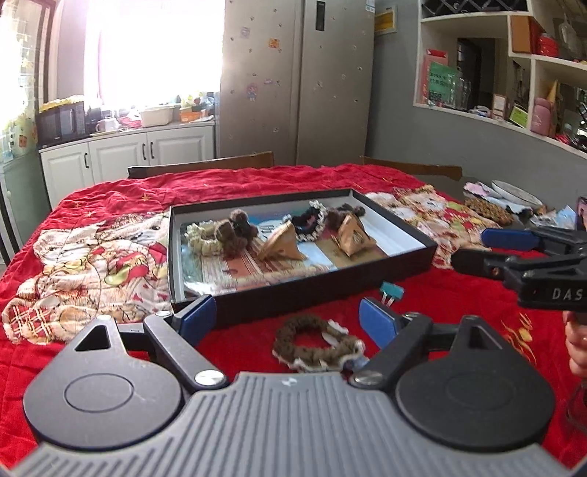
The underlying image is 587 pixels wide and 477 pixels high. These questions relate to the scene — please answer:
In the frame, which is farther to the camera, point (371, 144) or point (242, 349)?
point (371, 144)

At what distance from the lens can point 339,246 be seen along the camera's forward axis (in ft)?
1.189

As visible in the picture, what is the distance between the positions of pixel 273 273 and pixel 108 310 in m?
0.194

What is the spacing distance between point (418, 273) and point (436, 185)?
0.539 meters

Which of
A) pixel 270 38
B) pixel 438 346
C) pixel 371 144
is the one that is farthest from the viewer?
pixel 371 144

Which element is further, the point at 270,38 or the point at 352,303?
the point at 270,38

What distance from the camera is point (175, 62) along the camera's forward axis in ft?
5.652

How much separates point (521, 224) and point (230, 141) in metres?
1.370

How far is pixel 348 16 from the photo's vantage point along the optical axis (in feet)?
3.987

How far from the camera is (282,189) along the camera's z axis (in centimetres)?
57.1

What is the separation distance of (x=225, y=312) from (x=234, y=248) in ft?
0.356

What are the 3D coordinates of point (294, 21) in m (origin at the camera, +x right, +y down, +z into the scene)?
(0.017, -1.160, 1.163)

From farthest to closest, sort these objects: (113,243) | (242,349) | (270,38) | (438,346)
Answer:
(270,38) > (113,243) > (242,349) > (438,346)

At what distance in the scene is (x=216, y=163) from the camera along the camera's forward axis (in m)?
0.812

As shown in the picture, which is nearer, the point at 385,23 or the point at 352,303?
the point at 352,303

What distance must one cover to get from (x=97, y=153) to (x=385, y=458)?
2032 mm

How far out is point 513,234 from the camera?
0.176 metres

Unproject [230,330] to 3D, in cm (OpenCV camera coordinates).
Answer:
(-5.6, 9.0, 23.9)

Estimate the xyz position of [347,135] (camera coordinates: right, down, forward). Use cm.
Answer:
(35.0, -60.1, 158.0)

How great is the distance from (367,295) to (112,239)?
380mm

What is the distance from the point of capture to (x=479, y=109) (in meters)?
0.952

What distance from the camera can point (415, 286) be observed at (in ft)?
1.004

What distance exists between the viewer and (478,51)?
1.563 metres
